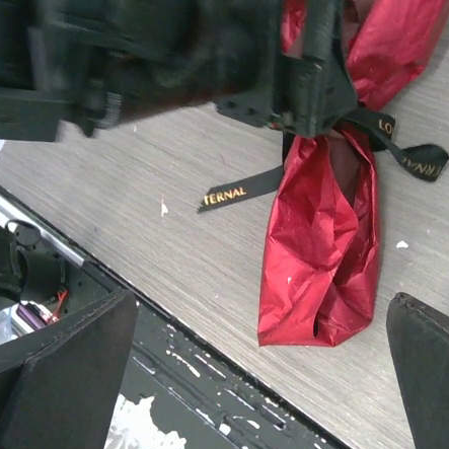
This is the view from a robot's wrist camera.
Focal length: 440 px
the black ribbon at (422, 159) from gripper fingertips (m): 0.308
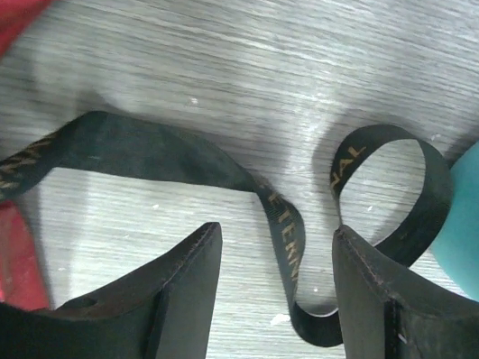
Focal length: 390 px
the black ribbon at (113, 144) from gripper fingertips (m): 0.078
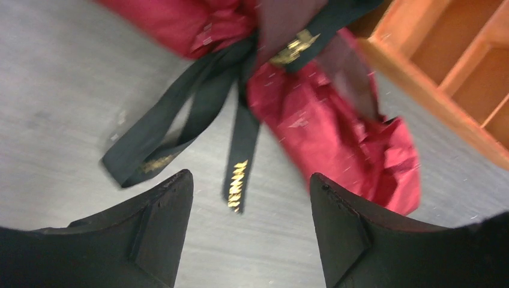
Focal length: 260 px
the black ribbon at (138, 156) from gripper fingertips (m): 0.097
